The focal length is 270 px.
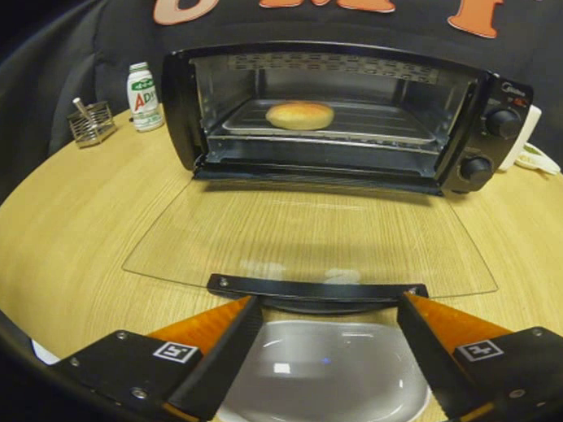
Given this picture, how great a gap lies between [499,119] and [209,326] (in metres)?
0.29

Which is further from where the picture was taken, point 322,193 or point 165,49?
point 165,49

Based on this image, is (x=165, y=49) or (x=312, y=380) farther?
(x=165, y=49)

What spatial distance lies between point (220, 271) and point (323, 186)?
6.61 inches

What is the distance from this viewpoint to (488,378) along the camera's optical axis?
1.73 inches

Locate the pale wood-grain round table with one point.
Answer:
(72, 231)

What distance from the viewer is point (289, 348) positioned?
16.0 cm

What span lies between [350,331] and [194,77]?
0.30 m

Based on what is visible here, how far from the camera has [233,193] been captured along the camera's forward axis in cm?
31.5

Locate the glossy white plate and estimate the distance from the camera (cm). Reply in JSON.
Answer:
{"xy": [325, 377], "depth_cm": 13.9}

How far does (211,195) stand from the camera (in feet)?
1.03

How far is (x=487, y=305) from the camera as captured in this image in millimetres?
168

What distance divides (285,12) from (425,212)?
2.277 feet

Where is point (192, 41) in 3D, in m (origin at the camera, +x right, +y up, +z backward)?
(-0.313, 0.595, -0.628)

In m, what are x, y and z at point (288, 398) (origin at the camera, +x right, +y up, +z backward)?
(-0.003, -0.135, -0.127)

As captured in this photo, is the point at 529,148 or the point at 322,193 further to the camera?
the point at 529,148

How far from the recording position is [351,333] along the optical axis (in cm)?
16.6

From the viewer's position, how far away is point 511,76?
472 mm

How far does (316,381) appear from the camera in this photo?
0.14 meters
